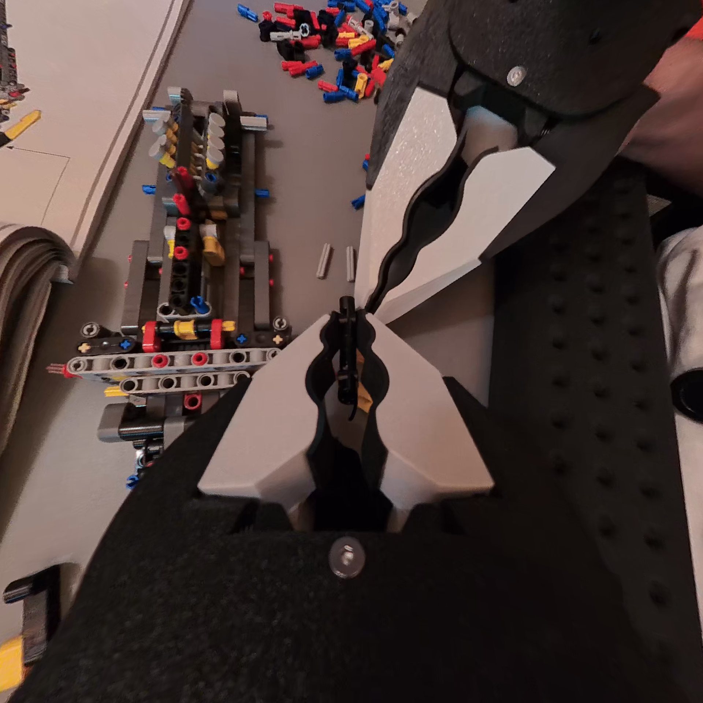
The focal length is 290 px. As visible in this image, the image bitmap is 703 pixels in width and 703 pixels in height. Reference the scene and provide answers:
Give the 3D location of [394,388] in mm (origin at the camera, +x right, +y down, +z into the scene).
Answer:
(13, 12, 92)

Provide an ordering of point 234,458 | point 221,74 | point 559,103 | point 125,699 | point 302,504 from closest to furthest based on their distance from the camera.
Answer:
point 125,699
point 234,458
point 559,103
point 302,504
point 221,74

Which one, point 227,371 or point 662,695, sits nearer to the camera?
point 662,695

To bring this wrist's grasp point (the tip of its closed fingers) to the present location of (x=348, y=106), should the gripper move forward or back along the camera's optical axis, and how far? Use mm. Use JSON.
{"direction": "forward", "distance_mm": 73}

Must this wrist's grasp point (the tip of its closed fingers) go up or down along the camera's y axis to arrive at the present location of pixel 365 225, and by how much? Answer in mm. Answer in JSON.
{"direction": "up", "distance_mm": 45}

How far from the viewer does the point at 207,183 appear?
0.501 feet

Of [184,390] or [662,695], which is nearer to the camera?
[662,695]

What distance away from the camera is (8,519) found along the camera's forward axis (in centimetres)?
12.7

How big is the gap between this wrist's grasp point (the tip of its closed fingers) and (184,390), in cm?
8.4

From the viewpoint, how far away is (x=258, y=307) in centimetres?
15.8

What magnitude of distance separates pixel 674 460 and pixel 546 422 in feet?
0.23

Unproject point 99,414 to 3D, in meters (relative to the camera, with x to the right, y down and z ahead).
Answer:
(-0.122, 0.030, 0.143)

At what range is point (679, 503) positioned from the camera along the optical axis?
0.466 ft

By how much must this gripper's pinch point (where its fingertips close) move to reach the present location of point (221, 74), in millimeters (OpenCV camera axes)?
(-96, -190, 66)

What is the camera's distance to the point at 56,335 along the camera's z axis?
0.15 m

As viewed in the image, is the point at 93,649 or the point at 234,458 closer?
the point at 93,649

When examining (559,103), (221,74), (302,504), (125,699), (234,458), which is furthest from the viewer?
(221,74)

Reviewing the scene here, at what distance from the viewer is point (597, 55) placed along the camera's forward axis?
0.321ft

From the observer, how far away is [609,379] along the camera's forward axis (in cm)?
15.7

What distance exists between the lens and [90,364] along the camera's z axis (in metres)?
0.13

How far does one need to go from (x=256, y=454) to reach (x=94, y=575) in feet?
0.11

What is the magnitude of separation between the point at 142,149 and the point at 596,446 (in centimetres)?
31.5

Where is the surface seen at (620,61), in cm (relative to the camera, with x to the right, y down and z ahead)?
(8.8, -9.5, 9.6)

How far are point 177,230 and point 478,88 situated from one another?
0.460 ft

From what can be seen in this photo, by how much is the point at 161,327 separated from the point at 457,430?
0.13 meters

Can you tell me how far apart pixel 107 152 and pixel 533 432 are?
292 millimetres

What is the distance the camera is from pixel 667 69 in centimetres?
16.0
